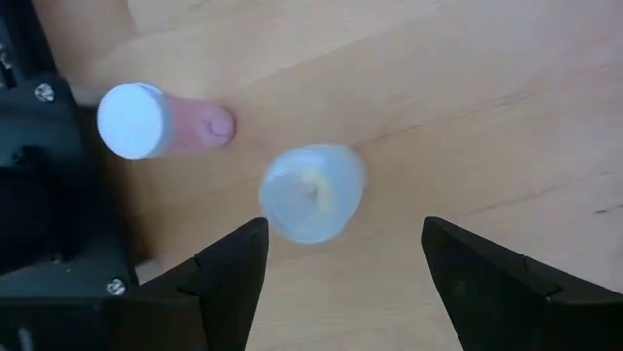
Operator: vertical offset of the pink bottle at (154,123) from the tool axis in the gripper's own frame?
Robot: up: 36 millimetres
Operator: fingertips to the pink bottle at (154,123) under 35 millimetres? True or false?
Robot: false
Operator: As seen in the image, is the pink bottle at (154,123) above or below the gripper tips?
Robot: above
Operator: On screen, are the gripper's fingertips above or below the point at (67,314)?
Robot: above
